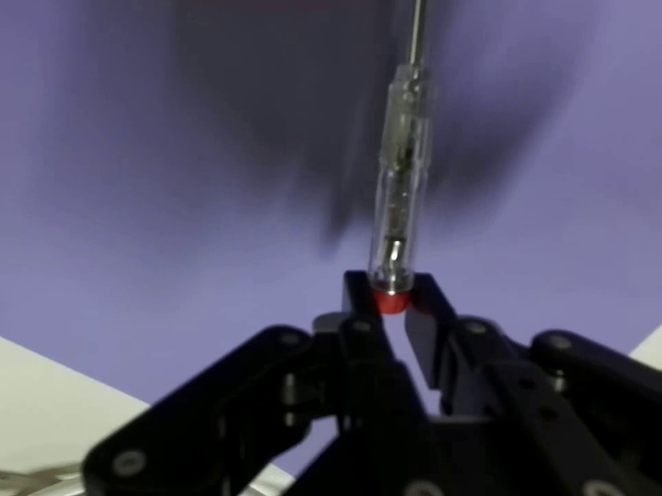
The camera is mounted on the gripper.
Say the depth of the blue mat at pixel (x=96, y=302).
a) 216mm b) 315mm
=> a)
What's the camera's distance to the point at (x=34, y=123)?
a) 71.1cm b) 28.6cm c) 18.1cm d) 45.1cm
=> c)
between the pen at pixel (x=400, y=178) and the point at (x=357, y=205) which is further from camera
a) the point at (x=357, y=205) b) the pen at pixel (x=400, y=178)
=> a)
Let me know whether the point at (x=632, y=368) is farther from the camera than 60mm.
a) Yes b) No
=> a)
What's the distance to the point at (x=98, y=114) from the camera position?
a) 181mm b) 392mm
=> a)
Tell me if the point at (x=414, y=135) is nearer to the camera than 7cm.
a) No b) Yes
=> a)
